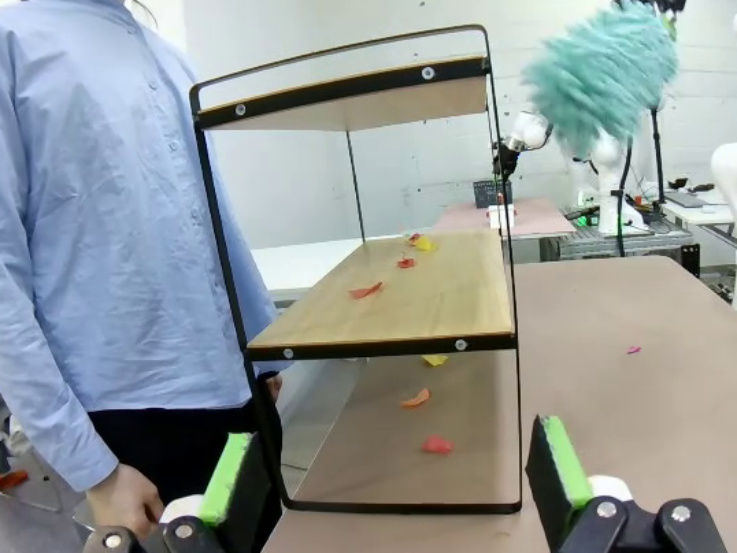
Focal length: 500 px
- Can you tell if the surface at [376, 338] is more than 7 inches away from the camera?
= yep
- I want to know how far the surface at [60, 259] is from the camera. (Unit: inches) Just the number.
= 17
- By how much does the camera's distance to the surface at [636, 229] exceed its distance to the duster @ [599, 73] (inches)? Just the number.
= 59
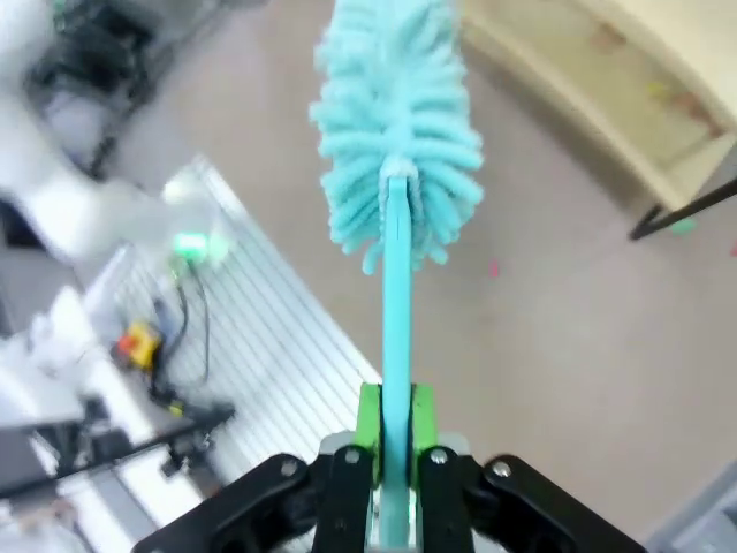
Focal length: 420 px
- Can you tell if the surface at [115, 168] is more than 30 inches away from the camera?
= yep
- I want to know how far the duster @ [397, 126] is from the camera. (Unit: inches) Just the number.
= 6
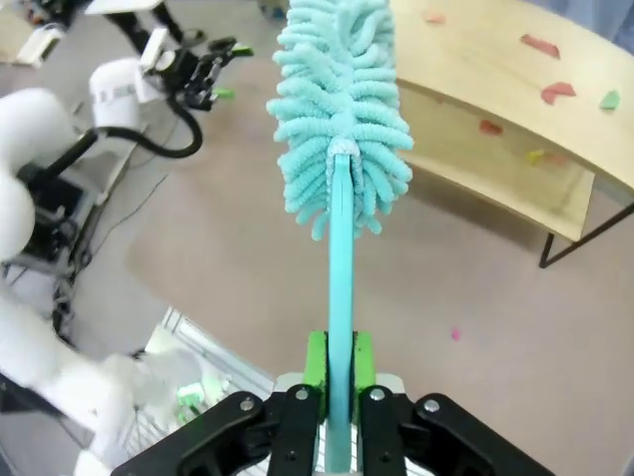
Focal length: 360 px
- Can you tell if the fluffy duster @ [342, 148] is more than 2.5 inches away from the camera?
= yep
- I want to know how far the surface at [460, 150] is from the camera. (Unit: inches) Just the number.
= 19
